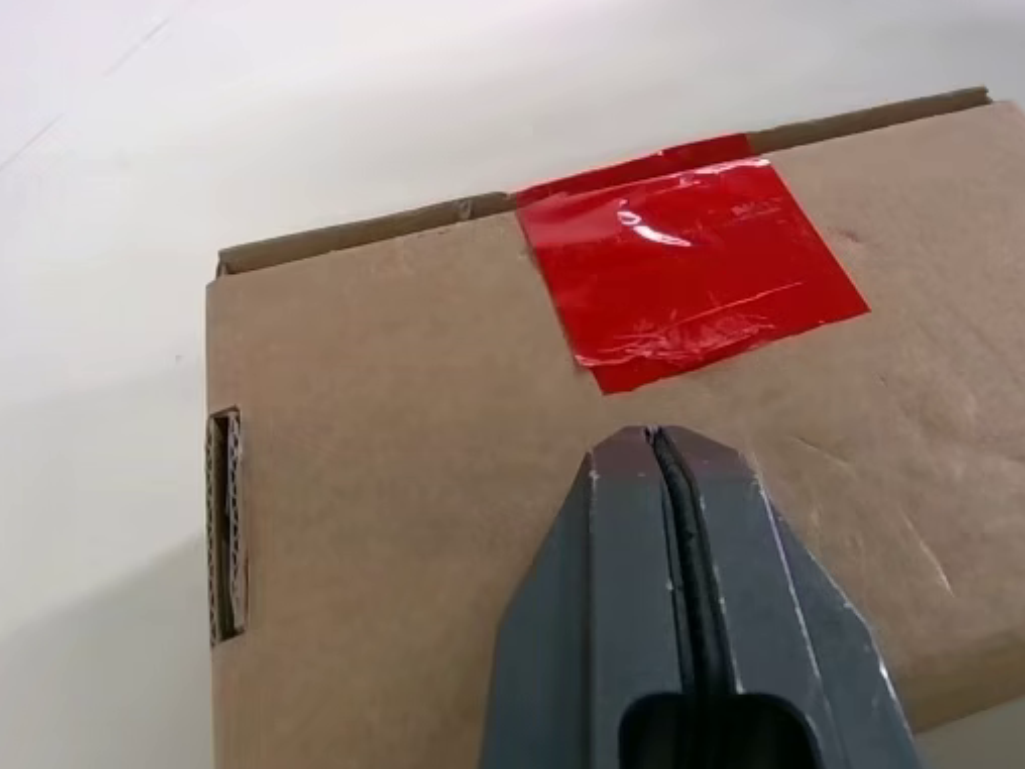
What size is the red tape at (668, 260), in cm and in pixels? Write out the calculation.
Actual span: about 4.3 cm
Opposite edges: (553, 299), (806, 215)
Span in the image = sqrt((806 - 553)^2 + (299 - 215)^2) = 267 px
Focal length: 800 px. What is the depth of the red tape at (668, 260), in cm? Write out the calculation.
Distance = focal length * actual span / span in the image = 800 * 4.3 / 267 = 12.9 cm
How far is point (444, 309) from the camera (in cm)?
12.0
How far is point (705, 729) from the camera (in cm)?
5.9
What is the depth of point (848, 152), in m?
0.136
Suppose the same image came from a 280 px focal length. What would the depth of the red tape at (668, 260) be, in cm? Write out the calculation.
Distance = focal length * actual span / span in the image = 280 * 4.3 / 267 = 4.5 cm
